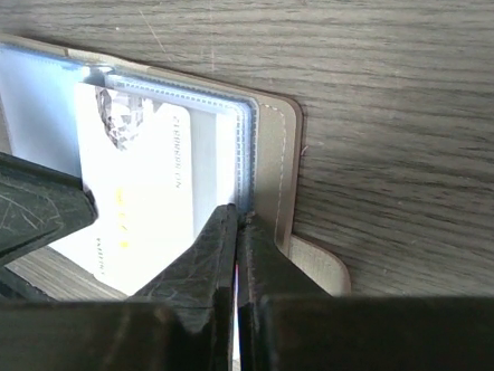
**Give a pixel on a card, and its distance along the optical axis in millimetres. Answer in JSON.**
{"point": [138, 182], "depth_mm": 171}

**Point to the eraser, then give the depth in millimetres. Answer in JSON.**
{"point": null, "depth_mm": null}

